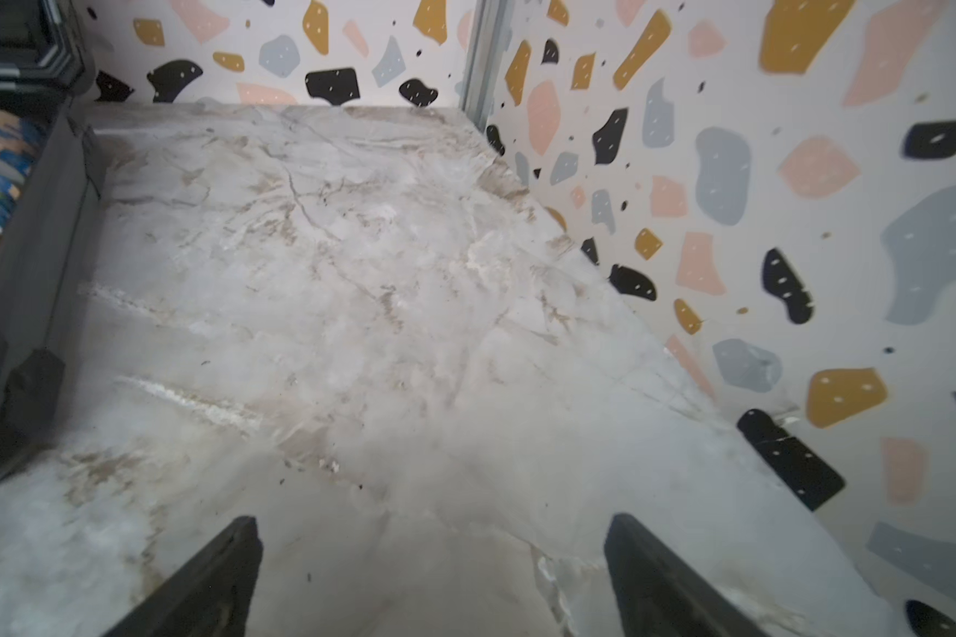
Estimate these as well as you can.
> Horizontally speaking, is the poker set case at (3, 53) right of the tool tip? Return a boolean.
False
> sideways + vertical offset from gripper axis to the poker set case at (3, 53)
0.249 m to the left; 0.124 m up.
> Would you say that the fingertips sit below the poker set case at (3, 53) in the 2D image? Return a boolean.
True.
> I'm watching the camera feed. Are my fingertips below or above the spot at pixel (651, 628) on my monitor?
Above.
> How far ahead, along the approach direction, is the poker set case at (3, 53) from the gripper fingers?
0.188 m.
